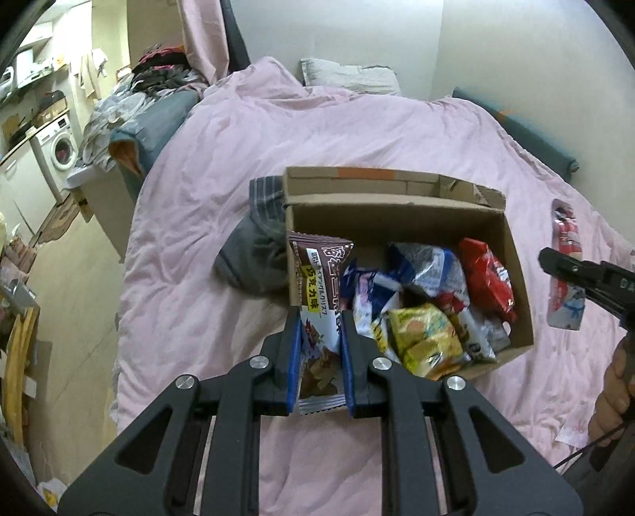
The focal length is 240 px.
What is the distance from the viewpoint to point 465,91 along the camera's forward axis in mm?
1078

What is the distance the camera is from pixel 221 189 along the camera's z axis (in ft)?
1.407

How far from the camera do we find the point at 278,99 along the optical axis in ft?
2.468

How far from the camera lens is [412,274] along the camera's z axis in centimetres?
25.6

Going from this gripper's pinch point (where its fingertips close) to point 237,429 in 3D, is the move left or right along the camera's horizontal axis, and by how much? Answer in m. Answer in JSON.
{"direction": "left", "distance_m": 0.019}

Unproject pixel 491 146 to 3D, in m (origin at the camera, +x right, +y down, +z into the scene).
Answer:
(0.686, -0.432, 0.722)

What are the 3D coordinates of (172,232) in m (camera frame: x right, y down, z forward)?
(-0.239, -0.037, 0.346)

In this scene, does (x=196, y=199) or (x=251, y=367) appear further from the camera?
(x=196, y=199)

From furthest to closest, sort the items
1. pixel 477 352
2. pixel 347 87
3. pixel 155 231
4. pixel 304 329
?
pixel 347 87 → pixel 155 231 → pixel 477 352 → pixel 304 329

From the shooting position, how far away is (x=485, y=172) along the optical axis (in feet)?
1.928

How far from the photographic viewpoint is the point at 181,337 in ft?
0.860

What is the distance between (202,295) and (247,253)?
0.283ft

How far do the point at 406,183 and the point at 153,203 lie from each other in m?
0.437

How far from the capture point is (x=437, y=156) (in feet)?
1.996

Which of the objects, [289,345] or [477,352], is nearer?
[289,345]

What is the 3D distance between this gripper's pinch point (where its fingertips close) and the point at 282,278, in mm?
183

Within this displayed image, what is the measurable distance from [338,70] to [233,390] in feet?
5.209

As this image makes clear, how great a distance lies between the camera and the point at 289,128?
2.253 feet

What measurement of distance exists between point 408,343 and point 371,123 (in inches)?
30.02

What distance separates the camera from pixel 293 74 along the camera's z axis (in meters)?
1.201

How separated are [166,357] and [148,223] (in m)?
0.210

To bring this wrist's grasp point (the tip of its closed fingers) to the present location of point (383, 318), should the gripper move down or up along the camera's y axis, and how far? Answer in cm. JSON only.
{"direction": "down", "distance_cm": 2.7}

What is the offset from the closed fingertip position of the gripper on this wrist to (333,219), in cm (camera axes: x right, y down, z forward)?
(1.5, -7.1, 11.7)

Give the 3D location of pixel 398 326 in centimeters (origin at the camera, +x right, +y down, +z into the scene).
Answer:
(7.6, 6.9, 21.9)

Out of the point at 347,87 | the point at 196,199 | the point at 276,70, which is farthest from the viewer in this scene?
the point at 347,87

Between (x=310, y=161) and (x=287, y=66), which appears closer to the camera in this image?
(x=310, y=161)

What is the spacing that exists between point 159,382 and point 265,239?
9.49 inches
